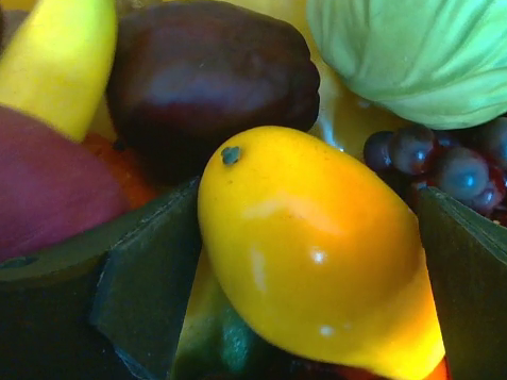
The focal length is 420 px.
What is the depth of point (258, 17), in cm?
15.4
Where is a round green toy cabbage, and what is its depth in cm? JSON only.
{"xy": [441, 10], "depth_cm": 13.0}
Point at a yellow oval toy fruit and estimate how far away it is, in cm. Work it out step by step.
Location: (314, 246)
Edge pixels: (289, 129), (337, 363)
Span in pixels = √((337 - 289)² + (363 - 129)²) = 239 px
Actual span ≈ 7.0 cm
Depth = focal length × actual span / span in pixels = 420 × 7.0 / 239 = 12.3 cm
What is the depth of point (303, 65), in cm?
15.9
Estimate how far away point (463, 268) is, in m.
0.102
